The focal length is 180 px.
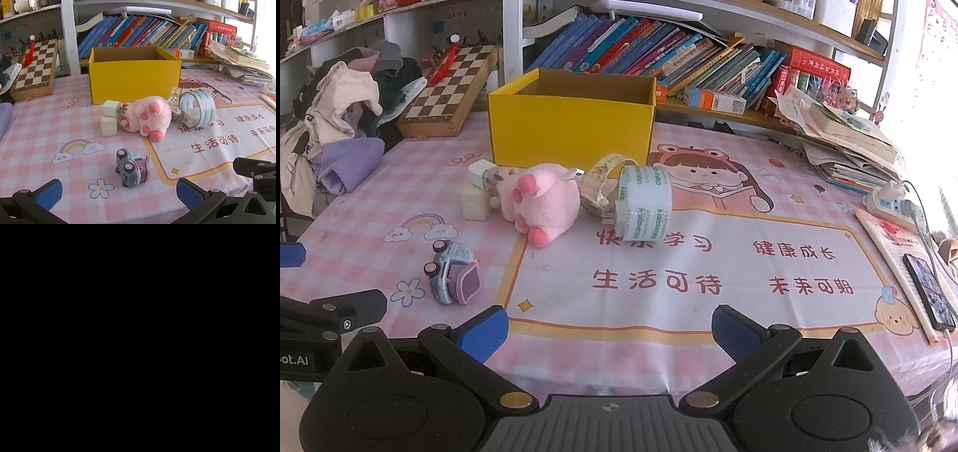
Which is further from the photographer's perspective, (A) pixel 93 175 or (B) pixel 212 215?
(A) pixel 93 175

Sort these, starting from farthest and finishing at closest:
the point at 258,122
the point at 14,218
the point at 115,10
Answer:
1. the point at 115,10
2. the point at 258,122
3. the point at 14,218

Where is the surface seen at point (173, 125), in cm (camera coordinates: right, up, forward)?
(8.1, -3.0, 39.7)

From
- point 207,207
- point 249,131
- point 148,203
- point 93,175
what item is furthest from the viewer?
point 249,131

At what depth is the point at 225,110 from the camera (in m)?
0.47

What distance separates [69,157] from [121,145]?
0.335 feet

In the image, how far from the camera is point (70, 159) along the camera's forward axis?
295 mm

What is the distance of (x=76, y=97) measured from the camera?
0.50 metres

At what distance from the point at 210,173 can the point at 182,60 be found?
0.61m

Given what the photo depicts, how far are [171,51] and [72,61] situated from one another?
0.42 m

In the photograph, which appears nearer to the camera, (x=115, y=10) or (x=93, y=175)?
(x=93, y=175)

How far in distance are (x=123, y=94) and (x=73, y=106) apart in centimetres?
14.2

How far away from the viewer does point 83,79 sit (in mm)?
621

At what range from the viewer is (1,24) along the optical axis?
63.1cm

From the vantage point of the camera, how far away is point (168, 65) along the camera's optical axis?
1.447ft

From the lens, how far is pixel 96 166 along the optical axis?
28.6 centimetres

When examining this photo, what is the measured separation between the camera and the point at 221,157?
0.31 metres

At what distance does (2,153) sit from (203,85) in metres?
0.66

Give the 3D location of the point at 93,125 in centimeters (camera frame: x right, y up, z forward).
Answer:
(-10.0, -2.9, 38.4)

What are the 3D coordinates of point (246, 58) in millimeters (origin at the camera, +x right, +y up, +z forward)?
(482, 251, 647)

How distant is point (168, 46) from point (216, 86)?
31.2 cm

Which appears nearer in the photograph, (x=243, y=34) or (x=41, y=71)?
(x=41, y=71)

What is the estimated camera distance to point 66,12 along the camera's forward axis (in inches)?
20.84
